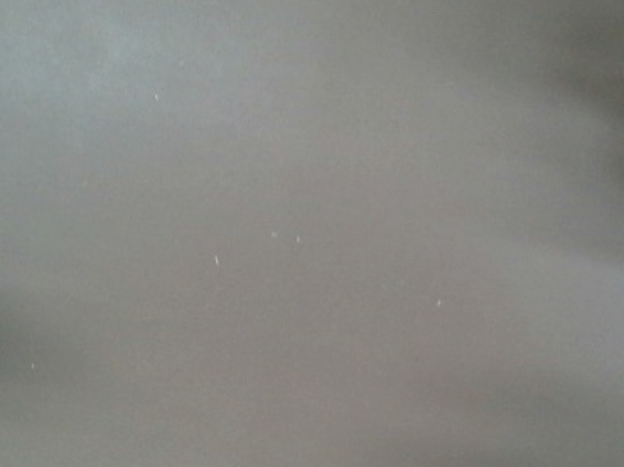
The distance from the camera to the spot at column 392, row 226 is 55.0 cm.
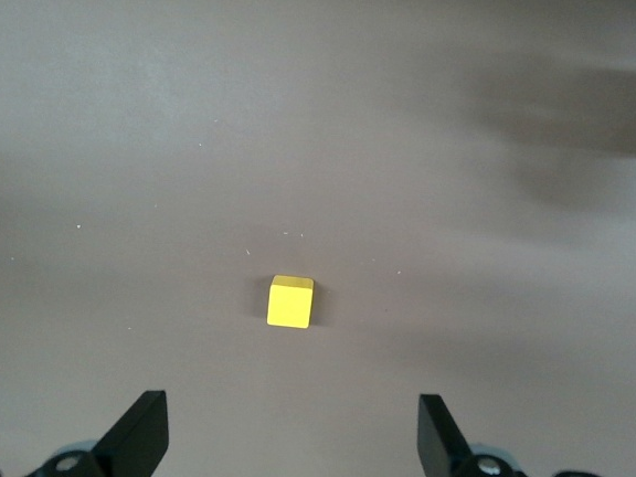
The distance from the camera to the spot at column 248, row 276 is 55.0 cm.
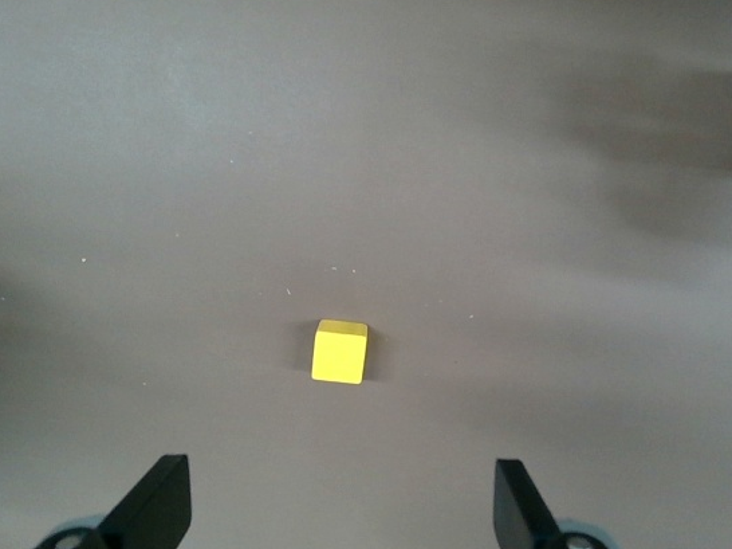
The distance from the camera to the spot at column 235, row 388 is 56.9 cm.
